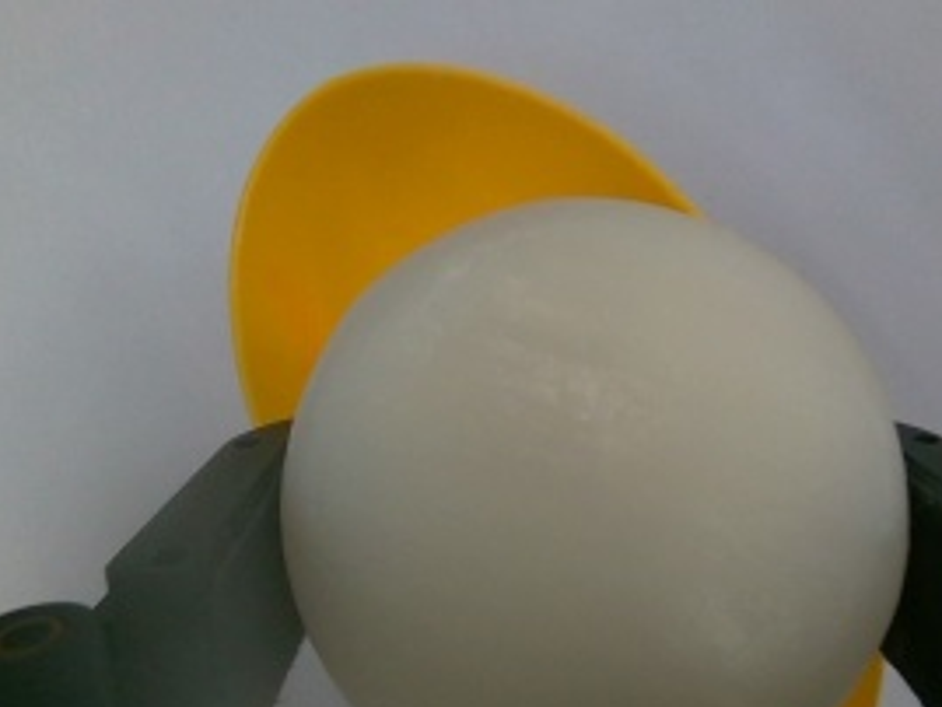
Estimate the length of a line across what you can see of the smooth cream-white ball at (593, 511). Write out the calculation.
True size ≈ 6.2 cm
Edges: (285, 511), (905, 511)
Size in pixels = 905 − 285 = 620 px
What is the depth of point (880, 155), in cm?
16.7
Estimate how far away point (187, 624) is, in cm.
6.5
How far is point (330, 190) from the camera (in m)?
0.128
